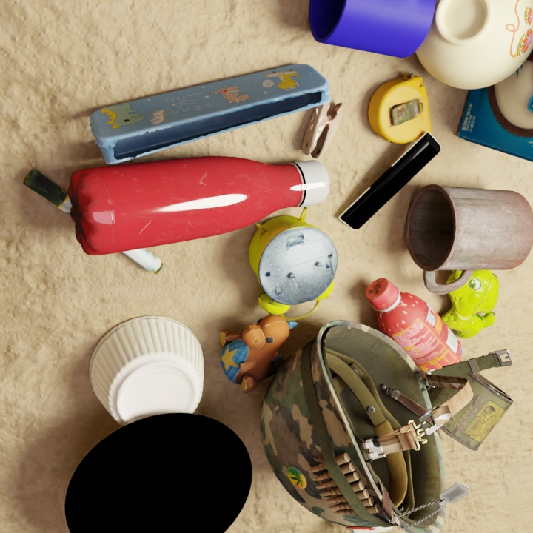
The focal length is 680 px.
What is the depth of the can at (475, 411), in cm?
81.1
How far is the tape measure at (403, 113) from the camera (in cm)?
67.3
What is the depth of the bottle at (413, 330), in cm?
75.8
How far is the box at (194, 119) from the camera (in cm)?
58.8
